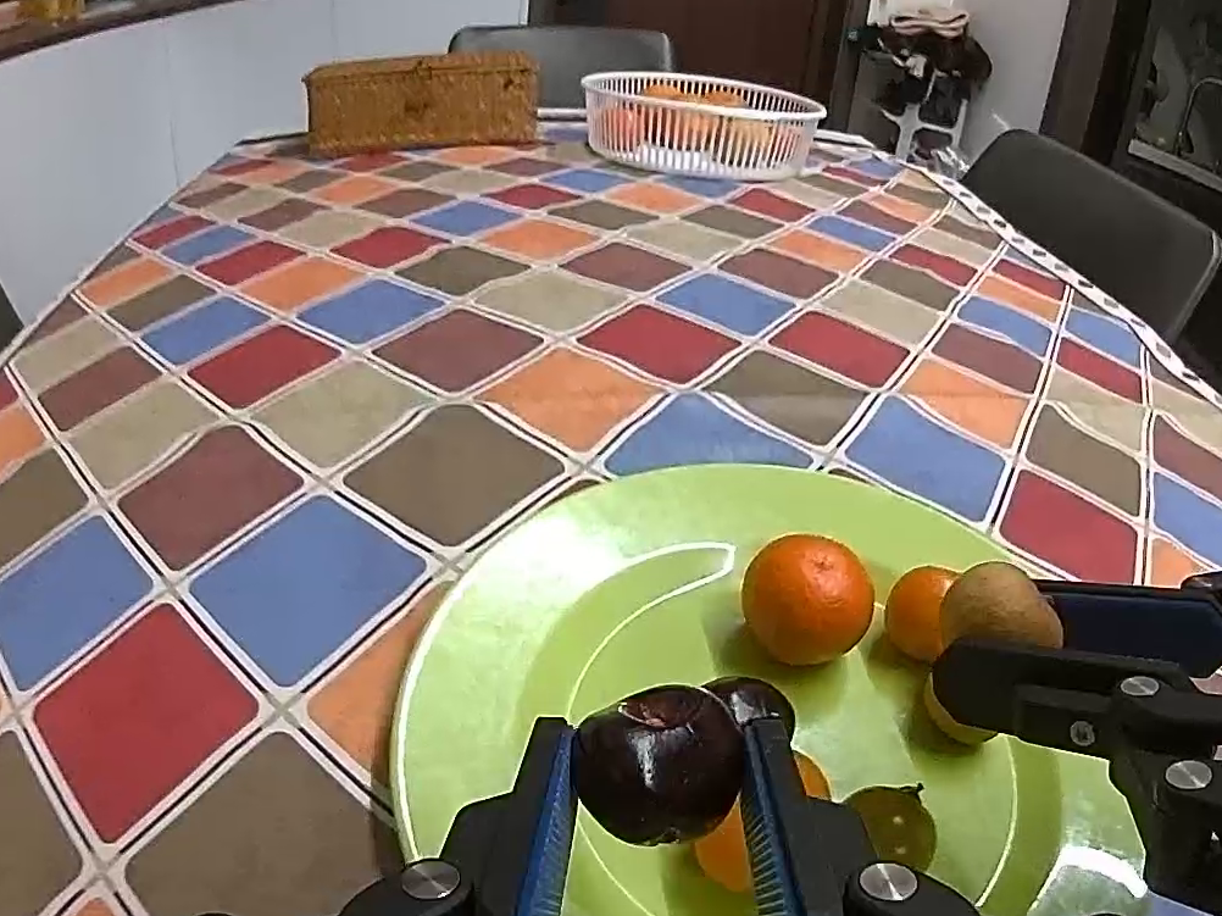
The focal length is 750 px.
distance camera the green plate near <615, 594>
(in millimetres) 233 mm
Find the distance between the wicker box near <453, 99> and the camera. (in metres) 0.670 m
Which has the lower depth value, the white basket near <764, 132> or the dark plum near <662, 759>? the dark plum
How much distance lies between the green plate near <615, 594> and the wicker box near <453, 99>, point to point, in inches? 27.1 in
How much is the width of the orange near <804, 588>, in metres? 0.039 m
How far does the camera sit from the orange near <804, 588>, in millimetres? 210 mm
